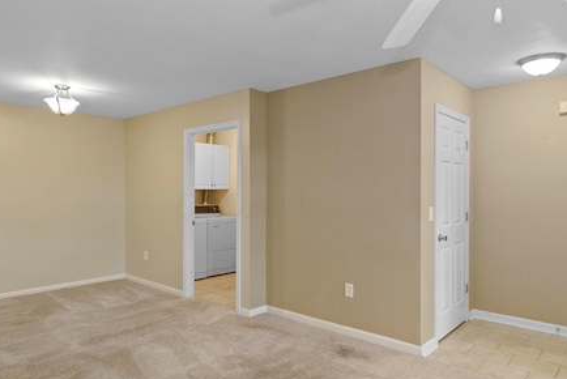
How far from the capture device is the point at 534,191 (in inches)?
152

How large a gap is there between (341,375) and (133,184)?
13.3ft

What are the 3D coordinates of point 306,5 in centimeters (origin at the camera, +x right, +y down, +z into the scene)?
(12, -105, 232)

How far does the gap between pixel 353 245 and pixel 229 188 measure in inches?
140

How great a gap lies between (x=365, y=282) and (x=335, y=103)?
1664 mm

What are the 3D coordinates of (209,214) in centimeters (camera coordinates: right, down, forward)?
(-123, 43, 638)

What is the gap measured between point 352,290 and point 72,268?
3.83 meters

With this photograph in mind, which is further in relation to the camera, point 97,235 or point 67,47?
point 97,235

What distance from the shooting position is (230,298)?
4.73m

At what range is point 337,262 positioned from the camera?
3.69 m

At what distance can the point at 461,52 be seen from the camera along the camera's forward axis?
3.13m

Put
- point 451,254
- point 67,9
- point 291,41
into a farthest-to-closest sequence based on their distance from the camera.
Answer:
point 451,254 > point 291,41 > point 67,9

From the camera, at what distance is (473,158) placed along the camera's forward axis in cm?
421

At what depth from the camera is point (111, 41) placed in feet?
9.08

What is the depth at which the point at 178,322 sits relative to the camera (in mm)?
3806

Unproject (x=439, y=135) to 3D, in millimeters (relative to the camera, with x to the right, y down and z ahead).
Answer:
(1331, -458, 3487)

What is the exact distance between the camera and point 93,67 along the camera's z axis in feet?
10.9

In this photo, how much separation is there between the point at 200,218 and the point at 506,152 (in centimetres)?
402

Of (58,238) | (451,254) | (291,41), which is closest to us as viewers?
(291,41)

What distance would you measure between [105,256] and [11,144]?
6.27 feet

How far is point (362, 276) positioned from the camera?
352 centimetres

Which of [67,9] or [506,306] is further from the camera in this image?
[506,306]

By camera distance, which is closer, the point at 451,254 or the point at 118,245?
the point at 451,254
